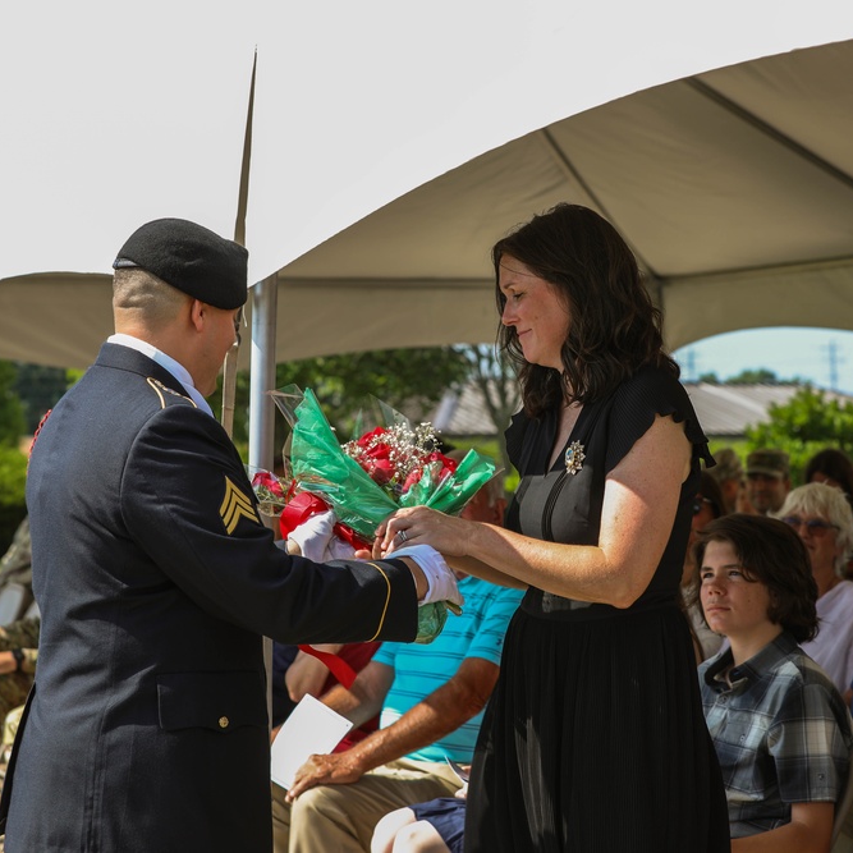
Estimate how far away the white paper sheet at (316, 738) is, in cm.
339.1
